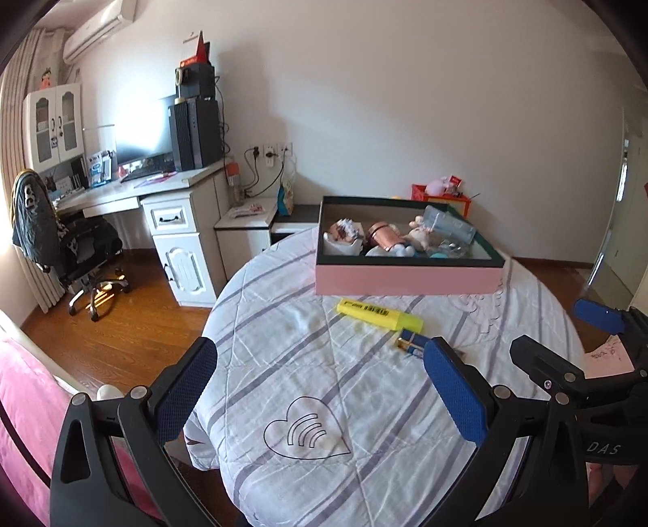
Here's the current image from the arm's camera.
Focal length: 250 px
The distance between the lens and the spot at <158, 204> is 95.7 centimeters.
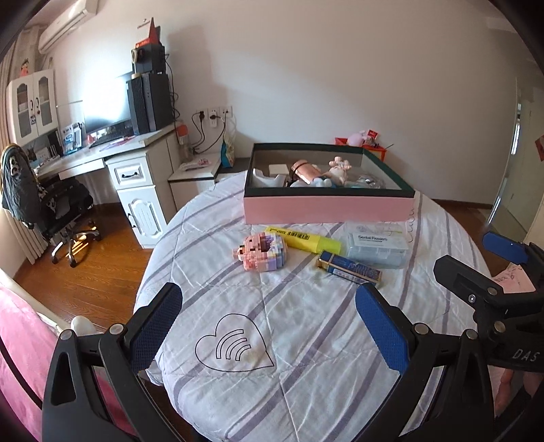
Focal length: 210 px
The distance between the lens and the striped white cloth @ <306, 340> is 16.7 centimeters.
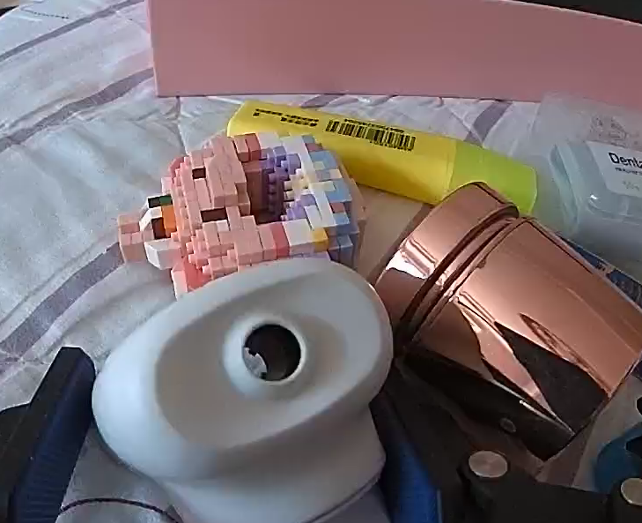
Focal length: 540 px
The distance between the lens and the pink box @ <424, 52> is 20.1 centimeters.
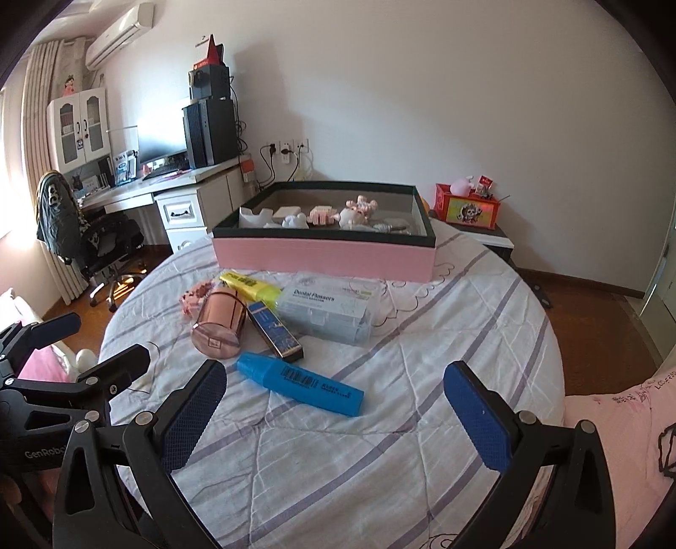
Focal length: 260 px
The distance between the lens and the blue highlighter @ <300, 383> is 18.2 centimeters.
